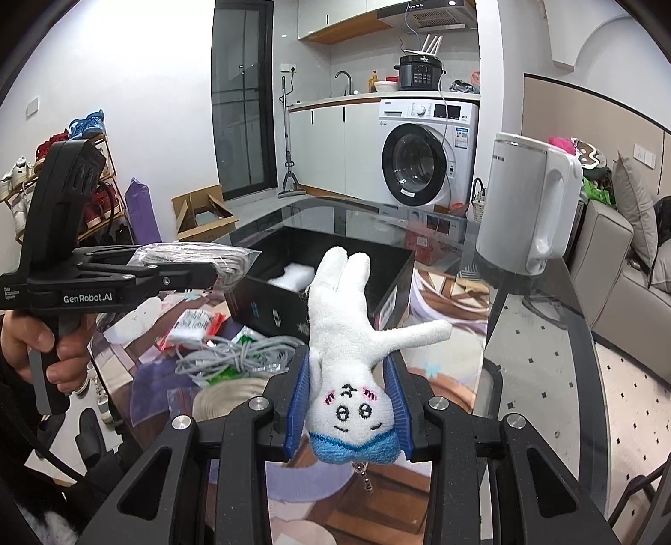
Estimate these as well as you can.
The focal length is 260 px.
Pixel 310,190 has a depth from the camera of 2.36 m.
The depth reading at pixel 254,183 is 2.35 m.
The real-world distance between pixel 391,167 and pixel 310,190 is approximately 1.07 m.
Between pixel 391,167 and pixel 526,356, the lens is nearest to pixel 526,356.
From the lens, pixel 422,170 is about 1.43 m away.
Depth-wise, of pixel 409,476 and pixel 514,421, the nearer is pixel 514,421.
